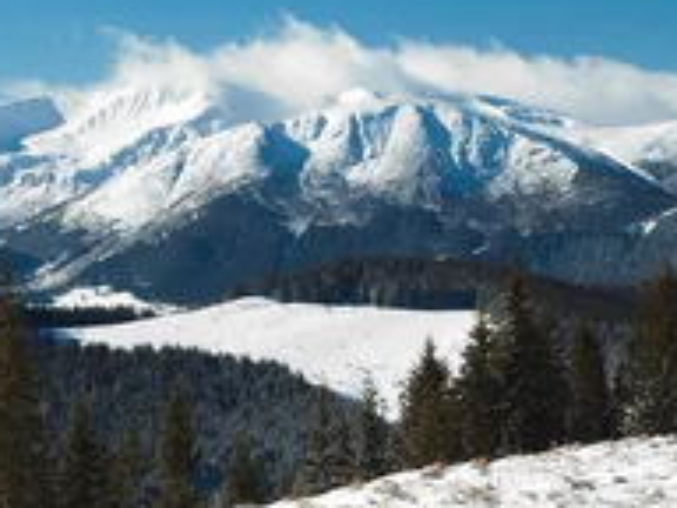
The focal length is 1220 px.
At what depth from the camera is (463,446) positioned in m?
59.7

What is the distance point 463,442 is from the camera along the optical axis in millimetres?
59808

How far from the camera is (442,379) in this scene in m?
68.2

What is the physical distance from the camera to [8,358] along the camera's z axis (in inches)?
2145

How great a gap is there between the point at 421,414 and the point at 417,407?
189 centimetres

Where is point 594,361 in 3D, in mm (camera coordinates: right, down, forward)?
(14238, 5992, 67305)

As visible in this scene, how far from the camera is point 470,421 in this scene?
59352mm

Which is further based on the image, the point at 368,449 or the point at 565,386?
the point at 368,449

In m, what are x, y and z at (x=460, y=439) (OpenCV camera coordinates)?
(6.08, 9.13, 60.50)

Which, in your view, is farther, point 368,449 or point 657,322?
point 368,449

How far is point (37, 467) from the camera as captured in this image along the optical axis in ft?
180

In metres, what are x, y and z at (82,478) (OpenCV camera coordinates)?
(-12.11, 10.70, 60.13)

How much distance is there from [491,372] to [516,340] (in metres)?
1.95

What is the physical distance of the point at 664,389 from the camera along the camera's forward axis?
6102cm

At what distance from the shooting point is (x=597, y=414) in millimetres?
65956

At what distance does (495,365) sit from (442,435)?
5.43 m

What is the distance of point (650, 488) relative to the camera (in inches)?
755

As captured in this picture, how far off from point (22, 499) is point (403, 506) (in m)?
38.6

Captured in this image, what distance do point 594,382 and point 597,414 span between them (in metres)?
1.79

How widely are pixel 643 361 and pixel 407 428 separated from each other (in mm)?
16546
